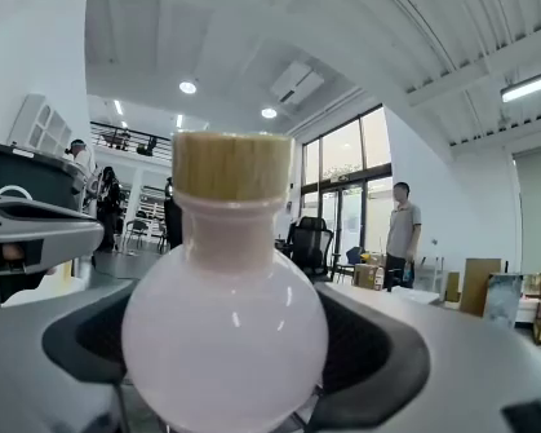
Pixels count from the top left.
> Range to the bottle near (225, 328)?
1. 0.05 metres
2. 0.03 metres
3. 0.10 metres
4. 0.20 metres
1
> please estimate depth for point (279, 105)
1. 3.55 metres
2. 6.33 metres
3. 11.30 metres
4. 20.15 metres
2
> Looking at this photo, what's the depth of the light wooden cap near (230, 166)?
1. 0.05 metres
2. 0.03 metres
1
